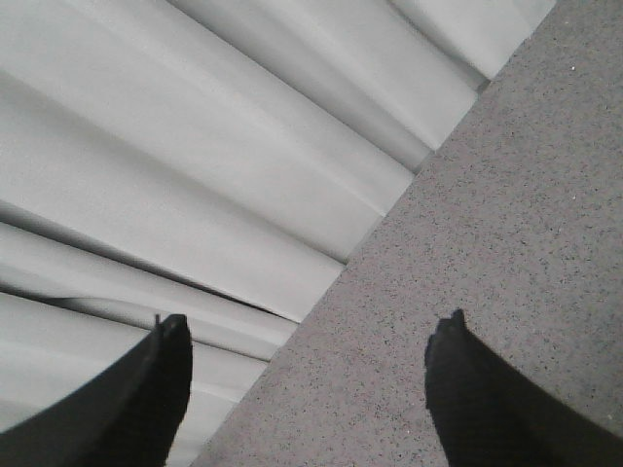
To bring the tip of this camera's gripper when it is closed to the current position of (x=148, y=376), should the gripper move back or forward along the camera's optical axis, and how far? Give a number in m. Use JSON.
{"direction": "back", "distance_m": 0.031}

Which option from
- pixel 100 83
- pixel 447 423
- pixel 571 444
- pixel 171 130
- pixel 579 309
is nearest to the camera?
pixel 571 444

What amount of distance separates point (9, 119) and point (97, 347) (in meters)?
0.256

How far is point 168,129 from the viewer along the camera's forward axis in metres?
0.509

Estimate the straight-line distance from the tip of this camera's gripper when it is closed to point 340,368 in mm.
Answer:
500

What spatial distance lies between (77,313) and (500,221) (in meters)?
0.473

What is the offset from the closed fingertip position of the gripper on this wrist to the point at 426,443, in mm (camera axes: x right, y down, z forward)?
(113, 191, 358)

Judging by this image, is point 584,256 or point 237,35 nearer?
point 584,256

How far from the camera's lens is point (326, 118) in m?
0.544

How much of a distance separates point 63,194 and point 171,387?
0.435 m

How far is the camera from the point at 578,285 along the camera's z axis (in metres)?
0.441

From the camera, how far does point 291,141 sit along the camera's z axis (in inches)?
20.32

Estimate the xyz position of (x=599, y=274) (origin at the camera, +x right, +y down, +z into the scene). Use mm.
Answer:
(257, 54, 434)

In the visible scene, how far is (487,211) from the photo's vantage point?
54.4 cm

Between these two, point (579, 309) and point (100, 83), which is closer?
point (579, 309)

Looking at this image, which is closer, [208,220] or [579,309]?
[579,309]

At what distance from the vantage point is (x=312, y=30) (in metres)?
0.483

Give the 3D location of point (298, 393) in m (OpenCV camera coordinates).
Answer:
(-0.018, 0.231, 0.620)

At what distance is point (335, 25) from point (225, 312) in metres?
0.361

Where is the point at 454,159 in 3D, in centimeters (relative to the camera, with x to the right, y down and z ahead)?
(18.1, -7.0, 61.2)

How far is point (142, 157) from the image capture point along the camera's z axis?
511 mm

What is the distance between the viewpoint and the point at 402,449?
489mm

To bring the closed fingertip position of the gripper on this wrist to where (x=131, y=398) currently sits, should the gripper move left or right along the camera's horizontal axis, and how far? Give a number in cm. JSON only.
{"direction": "left", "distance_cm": 2.9}

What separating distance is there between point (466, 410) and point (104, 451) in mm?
64

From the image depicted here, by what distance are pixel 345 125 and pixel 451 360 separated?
482mm

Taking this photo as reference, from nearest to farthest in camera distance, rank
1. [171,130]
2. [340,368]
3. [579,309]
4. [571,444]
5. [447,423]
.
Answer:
[571,444]
[447,423]
[579,309]
[171,130]
[340,368]

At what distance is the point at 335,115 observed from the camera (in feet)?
1.866
